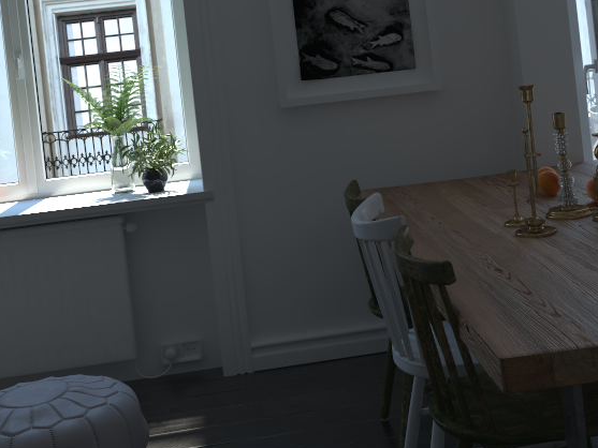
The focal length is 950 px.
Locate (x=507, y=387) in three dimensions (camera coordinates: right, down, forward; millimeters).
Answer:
(353, 273, 1644)

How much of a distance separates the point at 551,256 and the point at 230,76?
6.45 feet

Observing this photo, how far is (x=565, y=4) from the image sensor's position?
12.3 ft

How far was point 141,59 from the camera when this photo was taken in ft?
14.3

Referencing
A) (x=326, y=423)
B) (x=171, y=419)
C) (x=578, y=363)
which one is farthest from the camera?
(x=171, y=419)

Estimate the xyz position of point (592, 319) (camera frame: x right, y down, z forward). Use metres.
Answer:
(0.55, 0.18, 1.78)

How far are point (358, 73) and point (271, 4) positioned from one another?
47cm

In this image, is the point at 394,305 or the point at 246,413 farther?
the point at 246,413

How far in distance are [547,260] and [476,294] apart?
32cm

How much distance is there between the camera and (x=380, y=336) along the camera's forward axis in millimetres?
4111

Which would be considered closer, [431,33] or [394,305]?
[394,305]

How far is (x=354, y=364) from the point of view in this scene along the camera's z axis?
4013 millimetres

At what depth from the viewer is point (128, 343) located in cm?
410

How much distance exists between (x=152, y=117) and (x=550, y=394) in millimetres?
2689

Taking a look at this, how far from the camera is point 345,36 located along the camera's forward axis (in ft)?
12.8

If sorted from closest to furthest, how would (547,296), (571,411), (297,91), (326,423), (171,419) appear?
(571,411), (547,296), (326,423), (171,419), (297,91)

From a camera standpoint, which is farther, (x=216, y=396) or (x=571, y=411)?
(x=216, y=396)

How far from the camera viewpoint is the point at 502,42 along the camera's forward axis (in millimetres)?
3953

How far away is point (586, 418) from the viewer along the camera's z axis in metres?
2.04

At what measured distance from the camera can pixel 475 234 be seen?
2692 mm

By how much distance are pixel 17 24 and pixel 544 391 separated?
3.05 m

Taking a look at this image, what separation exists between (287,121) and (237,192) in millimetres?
357

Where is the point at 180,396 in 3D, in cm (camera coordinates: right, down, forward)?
(-46, 66, 394)
